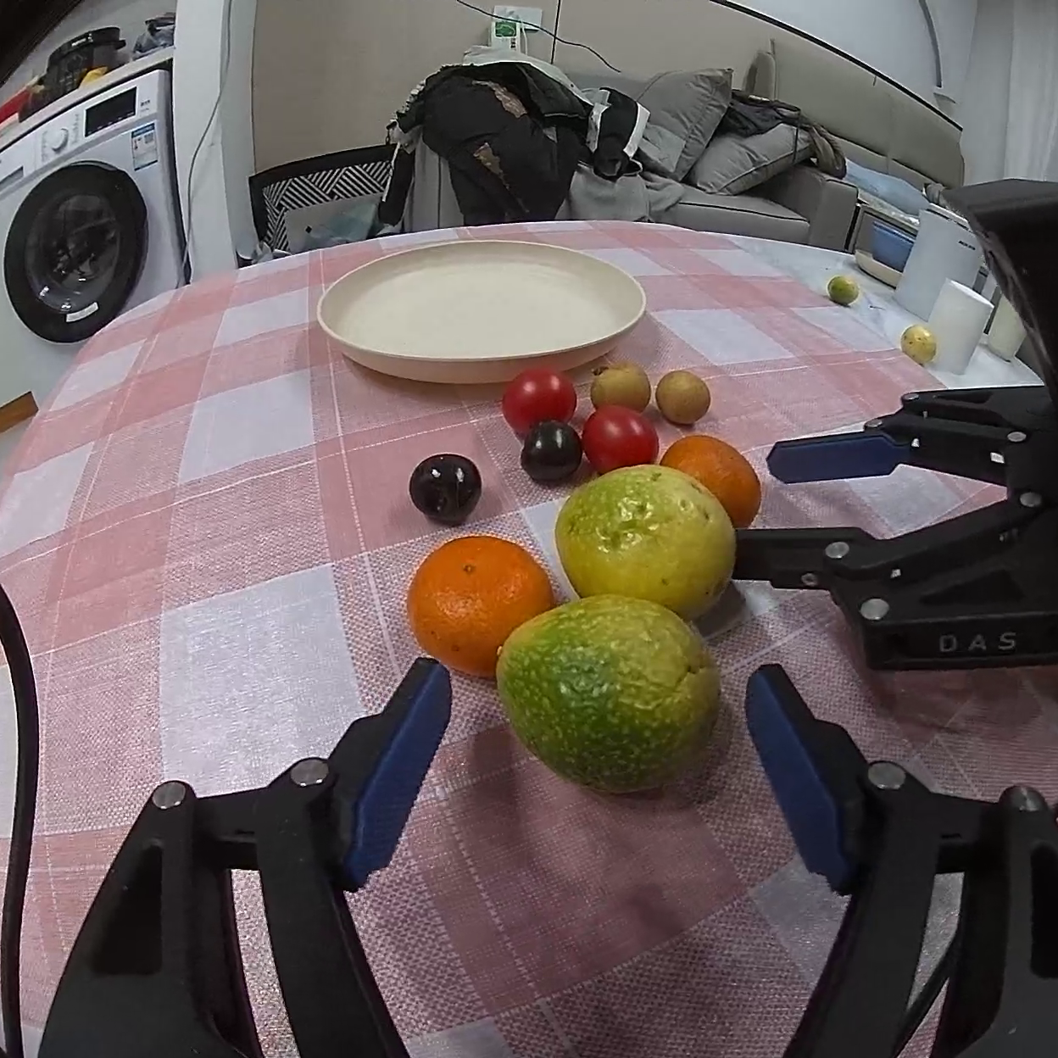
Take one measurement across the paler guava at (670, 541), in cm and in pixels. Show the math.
Physical span ≈ 5.1 cm
Edge pixels: (557, 515), (735, 557)
Apparent span = √((735 − 557)² + (557 − 515)²) = 183 px
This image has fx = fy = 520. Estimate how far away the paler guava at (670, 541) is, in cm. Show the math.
Distance from the camera = focal length × physical span / apparent span = 520 × 5.1 / 183 = 14.5 cm
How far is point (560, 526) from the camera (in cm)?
14.7
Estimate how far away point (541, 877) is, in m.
0.108
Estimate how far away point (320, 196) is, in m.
1.260
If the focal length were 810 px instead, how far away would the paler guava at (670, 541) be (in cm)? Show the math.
Distance from the camera = focal length × physical span / apparent span = 810 × 5.1 / 183 = 22.6 cm
